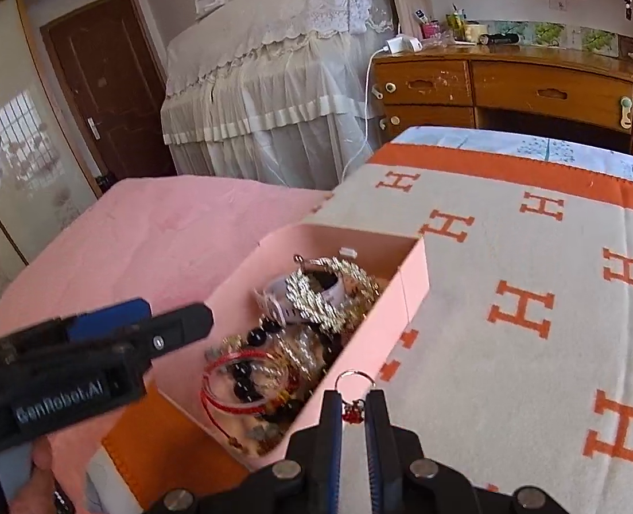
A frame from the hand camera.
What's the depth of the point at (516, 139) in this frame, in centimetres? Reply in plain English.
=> Measured from the camera, the point at (516, 139) is 44.8 cm away.
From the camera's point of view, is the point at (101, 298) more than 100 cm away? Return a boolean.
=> False
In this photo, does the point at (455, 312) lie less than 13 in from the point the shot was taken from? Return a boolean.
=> True
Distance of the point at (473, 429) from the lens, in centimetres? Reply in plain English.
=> From the lens, the point at (473, 429) is about 16.4 cm away.
